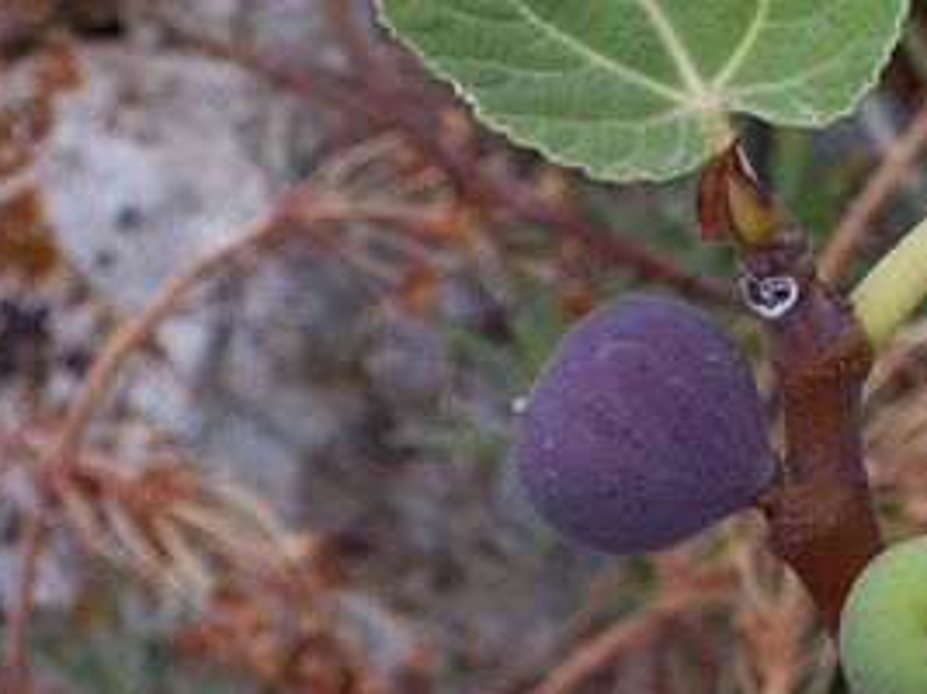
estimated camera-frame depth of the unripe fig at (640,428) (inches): 20.7
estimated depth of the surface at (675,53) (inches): 21.4
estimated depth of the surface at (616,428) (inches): 20.9
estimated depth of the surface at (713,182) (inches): 20.6
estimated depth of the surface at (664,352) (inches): 20.8
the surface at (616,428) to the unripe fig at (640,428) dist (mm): 5
